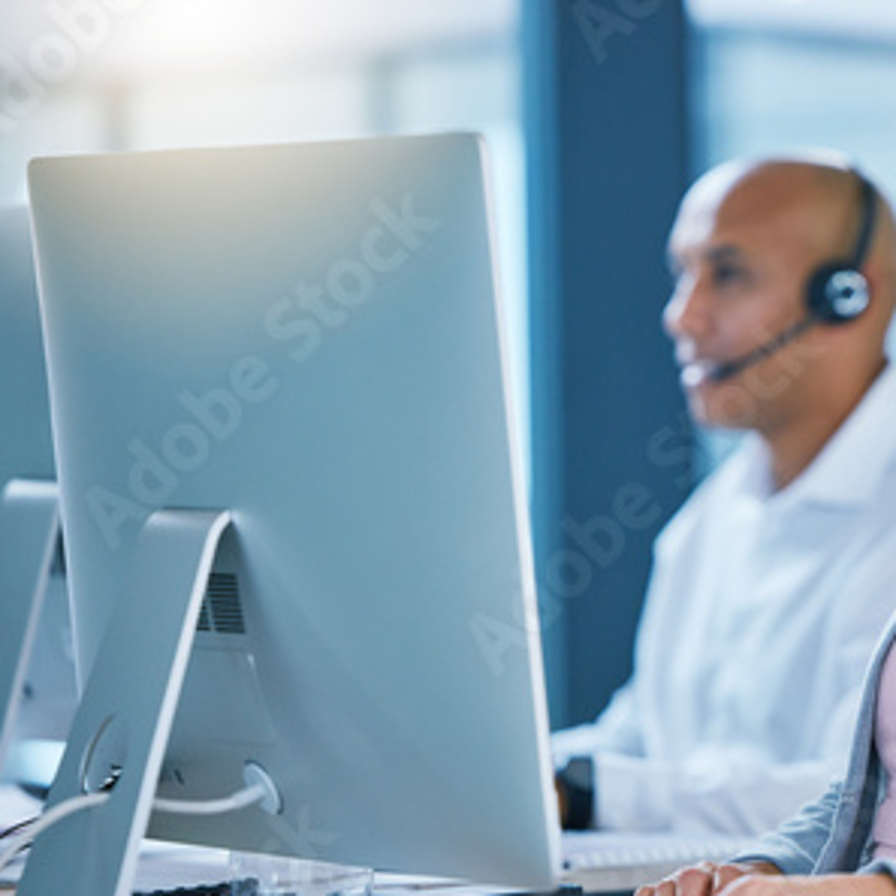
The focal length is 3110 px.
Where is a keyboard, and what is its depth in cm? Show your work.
Pixel: (638, 858)
Endpoints: (565, 867), (749, 840)
Apparent size = √((749 − 565)² + (867 − 840)²) = 186 px
Actual size ≈ 16.7 cm
Distance = focal length × actual size / apparent size = 3110 × 16.7 / 186 = 279.2 cm
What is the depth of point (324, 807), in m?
2.209
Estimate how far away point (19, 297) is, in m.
2.680
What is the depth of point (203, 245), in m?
2.224
